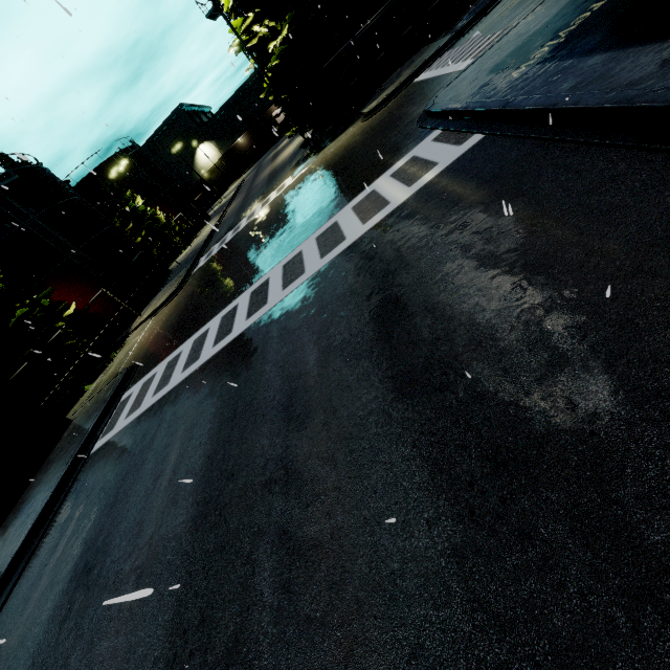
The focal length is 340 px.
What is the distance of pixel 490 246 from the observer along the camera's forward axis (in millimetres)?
4820

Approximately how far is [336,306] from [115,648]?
19.7 ft

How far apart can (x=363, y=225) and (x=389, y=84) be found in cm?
1606

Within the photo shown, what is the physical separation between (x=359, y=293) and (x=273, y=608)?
15.7 feet

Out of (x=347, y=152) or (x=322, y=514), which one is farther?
(x=347, y=152)

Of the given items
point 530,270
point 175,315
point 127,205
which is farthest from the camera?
point 127,205

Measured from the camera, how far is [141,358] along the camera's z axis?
51.4 ft

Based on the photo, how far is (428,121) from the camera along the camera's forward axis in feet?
34.1

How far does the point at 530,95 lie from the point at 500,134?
0.79 metres

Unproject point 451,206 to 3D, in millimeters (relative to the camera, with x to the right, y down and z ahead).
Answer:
(2183, -2399, 6266)

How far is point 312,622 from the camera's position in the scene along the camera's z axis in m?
3.04

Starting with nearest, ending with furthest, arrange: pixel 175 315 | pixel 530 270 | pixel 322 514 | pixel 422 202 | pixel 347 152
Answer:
pixel 322 514
pixel 530 270
pixel 422 202
pixel 347 152
pixel 175 315

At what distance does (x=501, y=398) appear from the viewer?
10.7 ft

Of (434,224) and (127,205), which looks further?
(127,205)

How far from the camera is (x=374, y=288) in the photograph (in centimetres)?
616

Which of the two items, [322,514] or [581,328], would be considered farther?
[322,514]

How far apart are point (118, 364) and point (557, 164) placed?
20.3 metres

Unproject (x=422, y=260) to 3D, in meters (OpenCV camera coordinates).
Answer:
(1.50, -1.28, 5.73)

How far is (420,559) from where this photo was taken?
281 cm

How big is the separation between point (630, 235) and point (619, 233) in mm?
111

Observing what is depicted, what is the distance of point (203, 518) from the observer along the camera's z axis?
5020 millimetres

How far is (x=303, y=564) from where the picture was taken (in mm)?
3475

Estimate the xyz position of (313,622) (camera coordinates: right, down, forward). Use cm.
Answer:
(-19, 261, 304)
